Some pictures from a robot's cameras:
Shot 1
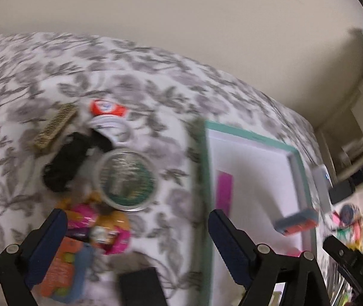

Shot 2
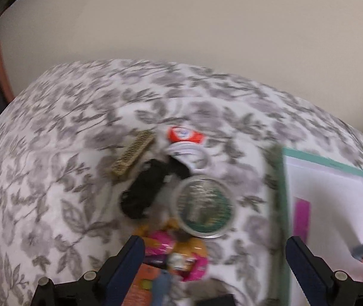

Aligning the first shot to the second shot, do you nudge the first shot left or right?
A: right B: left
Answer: A
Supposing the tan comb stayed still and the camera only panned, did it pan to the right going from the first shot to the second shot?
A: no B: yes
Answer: A
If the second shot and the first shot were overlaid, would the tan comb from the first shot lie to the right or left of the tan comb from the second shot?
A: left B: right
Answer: A
